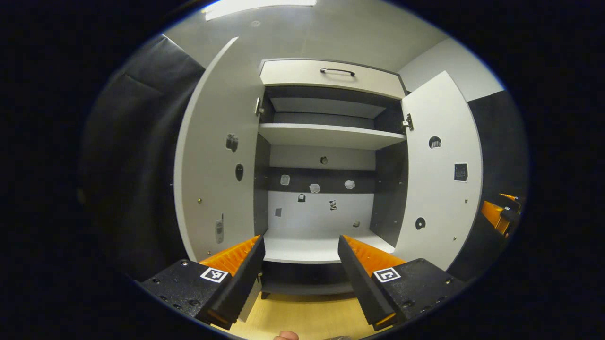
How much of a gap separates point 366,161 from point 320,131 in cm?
31.6

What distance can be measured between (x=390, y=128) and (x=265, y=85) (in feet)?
1.548

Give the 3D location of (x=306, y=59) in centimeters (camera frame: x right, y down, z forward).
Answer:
(1.6, -42.7, 36.8)

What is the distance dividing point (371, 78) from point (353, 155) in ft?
1.227

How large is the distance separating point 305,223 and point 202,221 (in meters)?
0.532

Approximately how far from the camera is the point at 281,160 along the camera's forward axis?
2.096 ft

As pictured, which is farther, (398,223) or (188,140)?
(398,223)

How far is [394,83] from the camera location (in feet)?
1.214

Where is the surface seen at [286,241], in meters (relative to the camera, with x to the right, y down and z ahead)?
(-0.057, 0.294, 0.511)

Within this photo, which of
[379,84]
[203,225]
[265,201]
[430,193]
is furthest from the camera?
[265,201]

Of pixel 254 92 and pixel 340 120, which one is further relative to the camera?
pixel 340 120

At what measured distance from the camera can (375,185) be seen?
2.004ft

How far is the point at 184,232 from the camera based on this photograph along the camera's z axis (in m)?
0.122

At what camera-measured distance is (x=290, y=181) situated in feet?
2.089

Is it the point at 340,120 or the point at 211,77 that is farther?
the point at 340,120

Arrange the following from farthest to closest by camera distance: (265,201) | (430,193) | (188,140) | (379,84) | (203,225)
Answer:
1. (265,201)
2. (379,84)
3. (430,193)
4. (203,225)
5. (188,140)

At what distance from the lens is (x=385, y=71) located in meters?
0.371

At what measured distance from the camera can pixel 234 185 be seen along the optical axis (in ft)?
0.891

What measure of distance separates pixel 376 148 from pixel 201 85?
24.76 inches

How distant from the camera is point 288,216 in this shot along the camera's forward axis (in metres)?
0.638

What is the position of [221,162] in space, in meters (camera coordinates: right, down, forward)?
(-0.128, -0.018, 0.216)

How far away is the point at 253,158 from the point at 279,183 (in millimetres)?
275

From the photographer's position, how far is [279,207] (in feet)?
2.098
